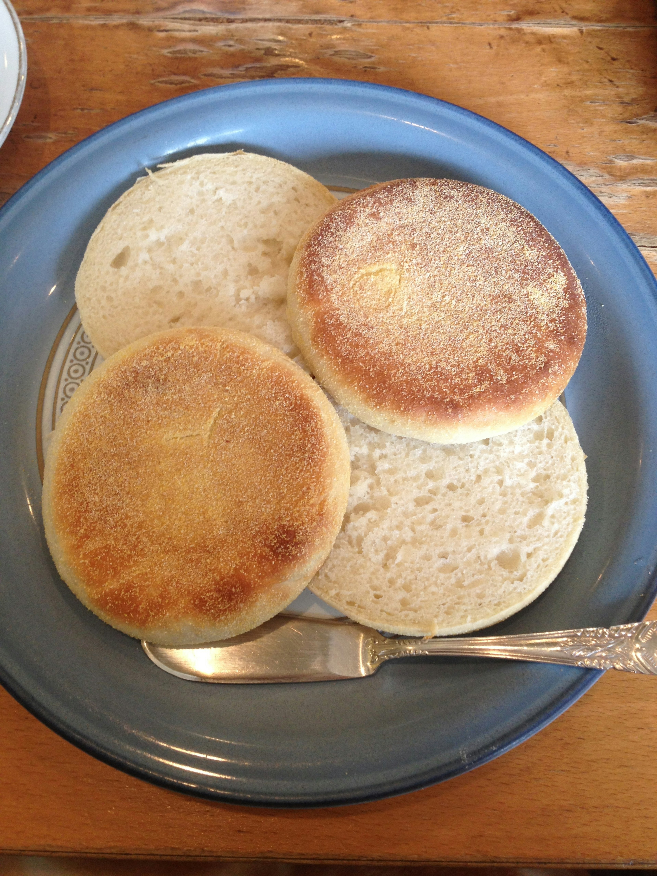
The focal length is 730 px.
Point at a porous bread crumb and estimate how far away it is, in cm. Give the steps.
Location: (454, 526)
Endpoints: (312, 589), (585, 470)
Size in the image = √((585 − 312)² + (589 − 470)²) = 298 px
True size ≈ 9.2 cm
Distance from the camera = focal length × true size / size in the image = 730 × 9.2 / 298 = 22.5 cm
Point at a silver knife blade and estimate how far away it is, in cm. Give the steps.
Location: (277, 654)
Endpoints: (154, 662), (384, 641)
Size in the image = √((384 − 154)² + (662 − 641)²) = 231 px
True size ≈ 6.9 cm
Distance from the camera = focal length × true size / size in the image = 730 × 6.9 / 231 = 21.8 cm
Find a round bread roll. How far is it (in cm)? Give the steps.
Location: (193, 486)
Endpoints: (109, 623), (277, 349)
Size in the image = √((277 − 109)² + (623 − 349)²) = 321 px
True size ≈ 9.4 cm
Distance from the camera = focal length × true size / size in the image = 730 × 9.4 / 321 = 21.4 cm
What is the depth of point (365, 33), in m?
0.313
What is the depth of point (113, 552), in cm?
21.2
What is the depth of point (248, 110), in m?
0.278
